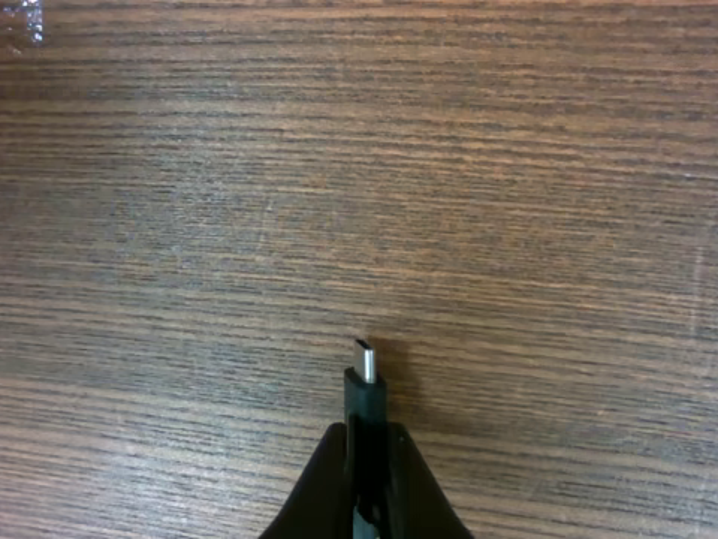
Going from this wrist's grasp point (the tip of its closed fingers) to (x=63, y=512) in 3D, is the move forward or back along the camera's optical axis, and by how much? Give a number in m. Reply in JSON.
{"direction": "forward", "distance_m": 0.023}

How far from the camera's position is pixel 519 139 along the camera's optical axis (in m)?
0.090

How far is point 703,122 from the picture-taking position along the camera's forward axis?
0.275ft

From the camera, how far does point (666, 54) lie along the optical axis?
0.275 feet

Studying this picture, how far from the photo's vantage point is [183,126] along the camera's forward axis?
101 mm

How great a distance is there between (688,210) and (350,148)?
0.208ft

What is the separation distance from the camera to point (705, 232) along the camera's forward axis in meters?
0.086

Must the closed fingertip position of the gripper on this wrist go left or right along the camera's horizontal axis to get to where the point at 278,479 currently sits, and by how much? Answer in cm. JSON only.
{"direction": "left", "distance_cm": 1.9}

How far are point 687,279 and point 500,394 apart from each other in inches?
1.60

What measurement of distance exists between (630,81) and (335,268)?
6.4 cm

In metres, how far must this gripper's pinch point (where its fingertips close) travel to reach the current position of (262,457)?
0.027

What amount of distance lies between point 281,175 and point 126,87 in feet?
0.125

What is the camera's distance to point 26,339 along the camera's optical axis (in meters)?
0.114

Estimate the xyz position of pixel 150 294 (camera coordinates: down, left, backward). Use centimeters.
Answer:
(0.5, 4.5, -10.7)

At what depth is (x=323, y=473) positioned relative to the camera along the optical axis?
71 mm

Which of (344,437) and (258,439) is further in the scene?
(258,439)

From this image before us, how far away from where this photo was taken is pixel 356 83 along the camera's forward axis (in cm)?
9.3

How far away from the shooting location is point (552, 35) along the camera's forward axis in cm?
8.6

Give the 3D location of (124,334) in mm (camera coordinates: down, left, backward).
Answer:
(15, 52, -109)

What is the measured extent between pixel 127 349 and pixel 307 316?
1.68 inches

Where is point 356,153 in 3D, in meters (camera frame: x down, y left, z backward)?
(-0.023, 0.000, -0.095)

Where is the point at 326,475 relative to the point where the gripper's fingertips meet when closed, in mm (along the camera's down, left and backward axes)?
(-5, 7, 25)

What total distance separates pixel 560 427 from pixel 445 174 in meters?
0.055
